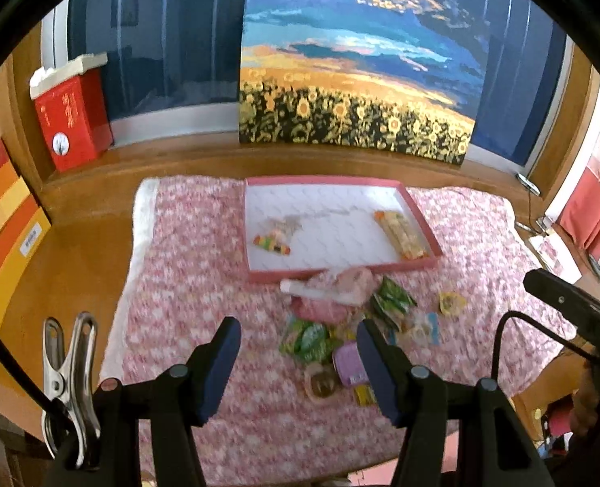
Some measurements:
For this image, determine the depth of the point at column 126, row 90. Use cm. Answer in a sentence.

In this image, the depth of the point at column 126, row 90 is roughly 34.5 centimeters.

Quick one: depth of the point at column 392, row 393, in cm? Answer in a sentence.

The point at column 392, row 393 has a depth from the camera of 6.4 centimeters.

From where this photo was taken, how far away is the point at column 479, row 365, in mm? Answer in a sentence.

The distance from the camera to the point at column 479, row 365 is 234 millimeters.

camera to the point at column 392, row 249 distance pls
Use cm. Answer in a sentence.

The point at column 392, row 249 appears at a camera distance of 35.8 centimeters.

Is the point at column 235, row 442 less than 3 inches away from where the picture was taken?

No.

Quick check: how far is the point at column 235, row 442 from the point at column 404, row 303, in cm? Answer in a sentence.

The distance of the point at column 235, row 442 from the point at column 404, row 303 is about 23.6 centimeters.

